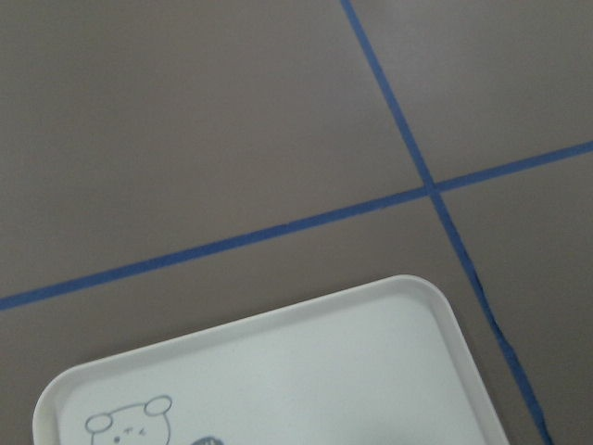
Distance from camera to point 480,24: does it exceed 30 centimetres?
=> Yes.
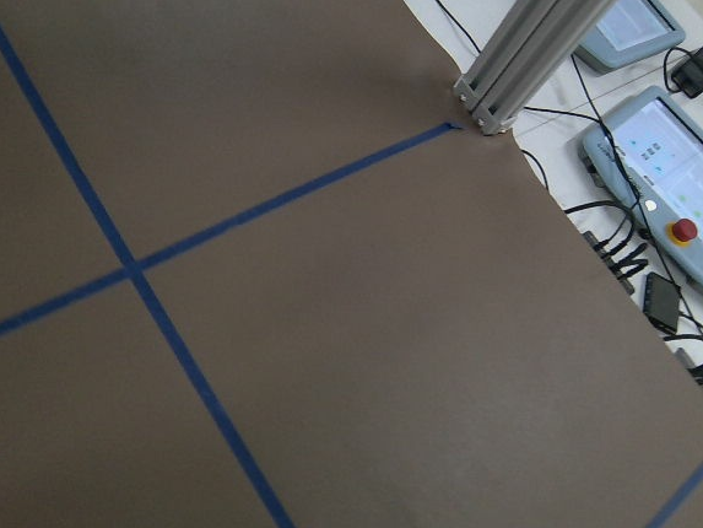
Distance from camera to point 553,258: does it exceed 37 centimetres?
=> Yes.
